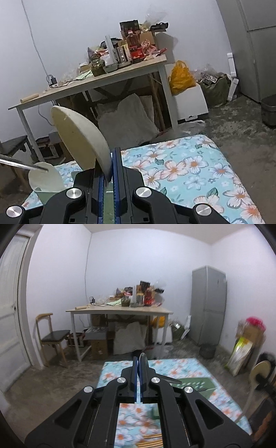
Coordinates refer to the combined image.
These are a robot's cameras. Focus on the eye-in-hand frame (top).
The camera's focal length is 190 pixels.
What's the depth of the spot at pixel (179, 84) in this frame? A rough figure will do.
Estimated at 192 centimeters.

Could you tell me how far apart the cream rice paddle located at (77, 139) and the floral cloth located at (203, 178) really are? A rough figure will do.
Approximately 38 centimeters.

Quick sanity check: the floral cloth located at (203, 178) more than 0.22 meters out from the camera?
yes

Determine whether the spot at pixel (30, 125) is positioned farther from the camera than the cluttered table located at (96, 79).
yes

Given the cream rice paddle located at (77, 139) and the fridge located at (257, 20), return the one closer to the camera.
Pretty sure it's the cream rice paddle.

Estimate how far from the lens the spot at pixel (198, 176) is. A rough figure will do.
It's roughly 41 centimeters from the lens.

